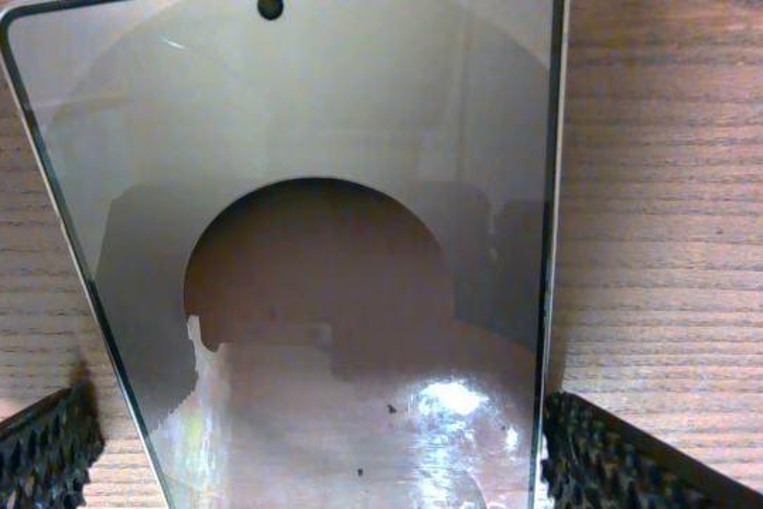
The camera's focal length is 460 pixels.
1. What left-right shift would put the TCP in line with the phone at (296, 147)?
Left: 0.4 cm.
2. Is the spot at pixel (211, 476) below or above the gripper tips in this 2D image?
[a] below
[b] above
a
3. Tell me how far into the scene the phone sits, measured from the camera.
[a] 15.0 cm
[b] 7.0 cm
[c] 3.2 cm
b
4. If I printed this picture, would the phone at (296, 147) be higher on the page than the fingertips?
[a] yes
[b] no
a
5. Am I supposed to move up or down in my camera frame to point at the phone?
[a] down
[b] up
b
